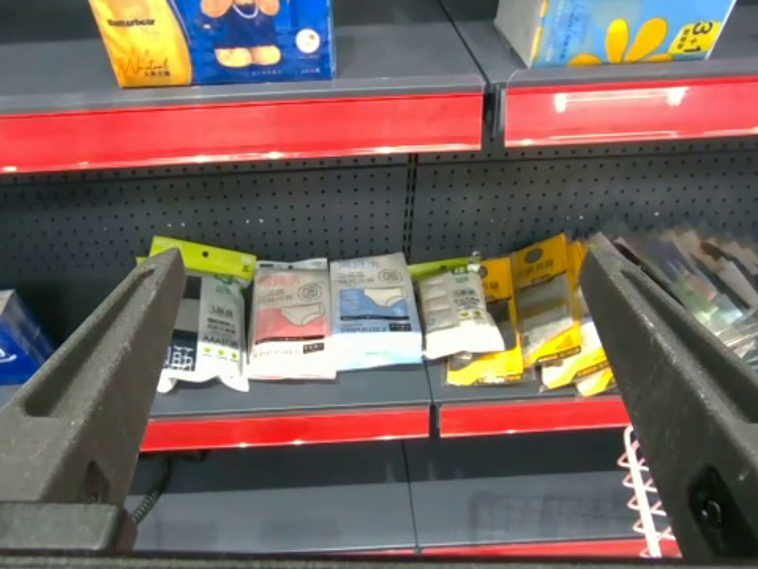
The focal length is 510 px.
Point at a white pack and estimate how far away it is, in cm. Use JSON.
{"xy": [289, 323], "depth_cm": 72.1}
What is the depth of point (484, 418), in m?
0.67
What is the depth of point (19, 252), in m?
0.80
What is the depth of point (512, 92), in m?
0.35
